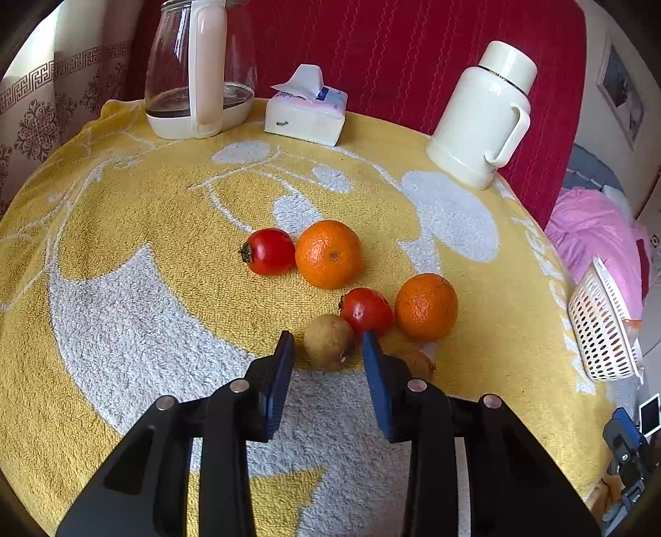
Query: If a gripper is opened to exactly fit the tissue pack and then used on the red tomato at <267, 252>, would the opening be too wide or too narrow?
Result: too wide
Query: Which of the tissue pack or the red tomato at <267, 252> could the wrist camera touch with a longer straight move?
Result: the tissue pack
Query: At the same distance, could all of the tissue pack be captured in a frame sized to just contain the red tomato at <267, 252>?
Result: no
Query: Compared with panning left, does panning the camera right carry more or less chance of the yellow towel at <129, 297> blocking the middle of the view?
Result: less
